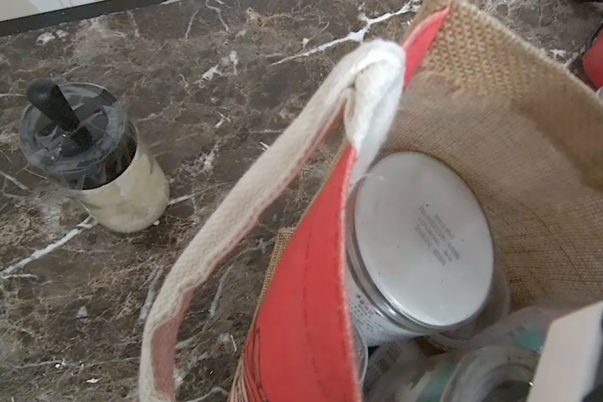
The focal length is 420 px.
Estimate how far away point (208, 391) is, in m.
0.32
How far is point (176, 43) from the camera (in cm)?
42.8
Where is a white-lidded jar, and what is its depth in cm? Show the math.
Position in the image: (419, 237)
Opposite edges: (400, 152), (430, 333)
Apparent span = √((430 - 400)² + (333 - 152)²) = 183 px
Actual span ≈ 8.1 cm
Distance = focal length · actual span / apparent span = 420 · 8.1 / 183 = 18.6 cm
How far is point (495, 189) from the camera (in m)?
0.23
